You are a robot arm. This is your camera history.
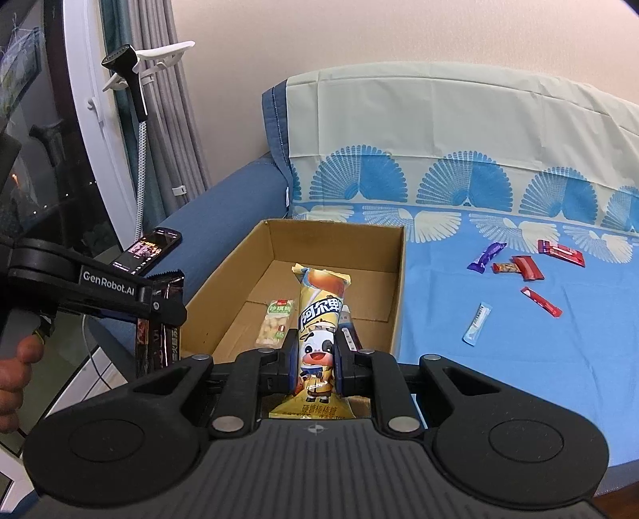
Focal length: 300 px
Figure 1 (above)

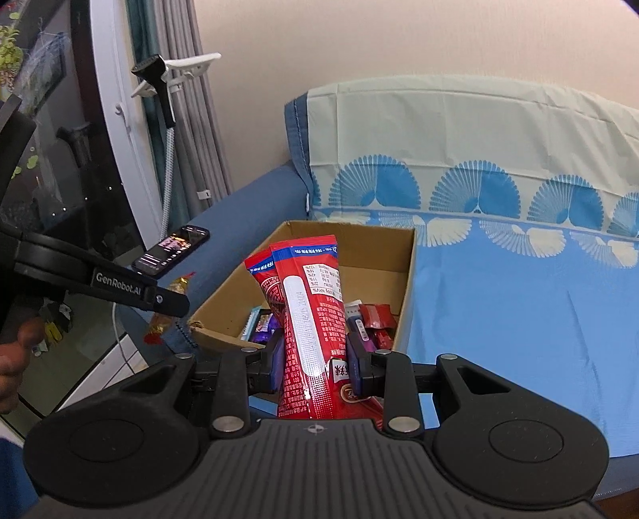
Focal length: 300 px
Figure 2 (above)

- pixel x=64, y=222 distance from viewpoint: 104.1 cm
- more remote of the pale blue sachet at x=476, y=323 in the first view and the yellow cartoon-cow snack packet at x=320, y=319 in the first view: the pale blue sachet
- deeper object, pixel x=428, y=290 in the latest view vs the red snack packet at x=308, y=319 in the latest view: pixel x=428, y=290 in the latest view
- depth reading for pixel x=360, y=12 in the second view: 69.9 cm
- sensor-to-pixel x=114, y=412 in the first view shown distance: 5.1 cm
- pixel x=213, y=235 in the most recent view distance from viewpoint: 57.9 cm
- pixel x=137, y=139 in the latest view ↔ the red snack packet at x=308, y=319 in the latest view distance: 126.5 cm
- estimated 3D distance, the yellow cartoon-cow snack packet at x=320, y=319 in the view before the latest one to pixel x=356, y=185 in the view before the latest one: 72.7 cm
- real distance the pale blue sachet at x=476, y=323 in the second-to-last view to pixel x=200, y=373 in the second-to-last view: 50.1 cm
